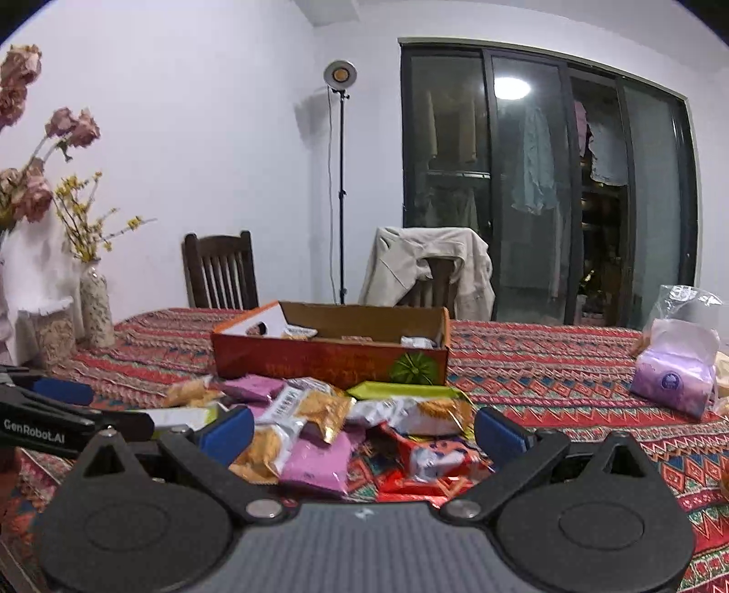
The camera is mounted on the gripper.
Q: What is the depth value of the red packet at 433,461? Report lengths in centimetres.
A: Its depth is about 23.1 centimetres.
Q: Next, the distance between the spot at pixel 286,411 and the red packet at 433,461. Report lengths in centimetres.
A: I'd say 15.0 centimetres.
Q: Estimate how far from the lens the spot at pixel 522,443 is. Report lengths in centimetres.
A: Depth: 8.9 centimetres.
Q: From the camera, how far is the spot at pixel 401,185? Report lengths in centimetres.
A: It's 190.8 centimetres away.
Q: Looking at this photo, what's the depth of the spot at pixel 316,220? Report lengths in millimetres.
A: Around 2027 millimetres.
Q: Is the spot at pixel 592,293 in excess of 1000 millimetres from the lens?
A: Yes.
